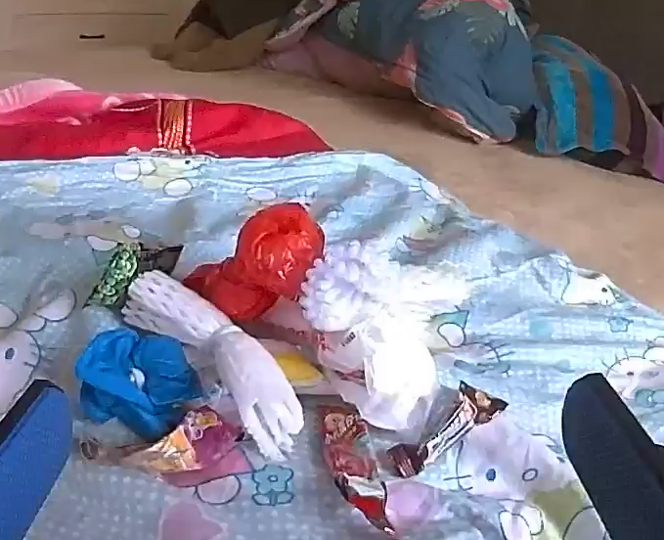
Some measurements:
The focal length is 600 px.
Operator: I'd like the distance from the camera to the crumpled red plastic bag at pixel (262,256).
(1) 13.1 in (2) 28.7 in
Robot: (1) 13.1 in
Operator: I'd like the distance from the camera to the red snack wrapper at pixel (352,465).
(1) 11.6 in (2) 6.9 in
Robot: (1) 11.6 in
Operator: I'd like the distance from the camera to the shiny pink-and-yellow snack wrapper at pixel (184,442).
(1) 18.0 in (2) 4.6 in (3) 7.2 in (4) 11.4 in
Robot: (4) 11.4 in
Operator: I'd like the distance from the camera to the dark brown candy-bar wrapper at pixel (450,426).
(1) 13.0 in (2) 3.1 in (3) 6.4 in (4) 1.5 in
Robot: (1) 13.0 in
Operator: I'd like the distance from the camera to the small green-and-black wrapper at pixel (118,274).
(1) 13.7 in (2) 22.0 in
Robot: (1) 13.7 in
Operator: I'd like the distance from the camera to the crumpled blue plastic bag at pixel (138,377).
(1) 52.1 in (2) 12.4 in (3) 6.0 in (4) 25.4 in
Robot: (2) 12.4 in
